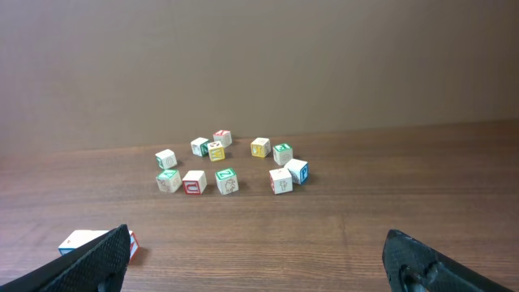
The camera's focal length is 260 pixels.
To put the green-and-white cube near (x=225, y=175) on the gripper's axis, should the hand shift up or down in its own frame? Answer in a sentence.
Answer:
Move the gripper down.
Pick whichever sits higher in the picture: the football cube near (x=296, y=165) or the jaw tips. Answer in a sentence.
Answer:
The football cube near (x=296, y=165) is higher in the picture.
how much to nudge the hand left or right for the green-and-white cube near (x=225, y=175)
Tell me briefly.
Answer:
Looks like 5.4 cm to the left.
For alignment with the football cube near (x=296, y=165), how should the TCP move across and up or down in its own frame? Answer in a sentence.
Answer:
Move 6.3 cm to the right and 14.3 cm down.
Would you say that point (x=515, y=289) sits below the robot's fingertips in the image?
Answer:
Yes.
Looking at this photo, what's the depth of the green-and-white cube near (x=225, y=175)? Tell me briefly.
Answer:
Looks like 44.0 cm.
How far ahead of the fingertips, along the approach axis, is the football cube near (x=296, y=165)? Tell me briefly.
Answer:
Estimated 31.5 cm.
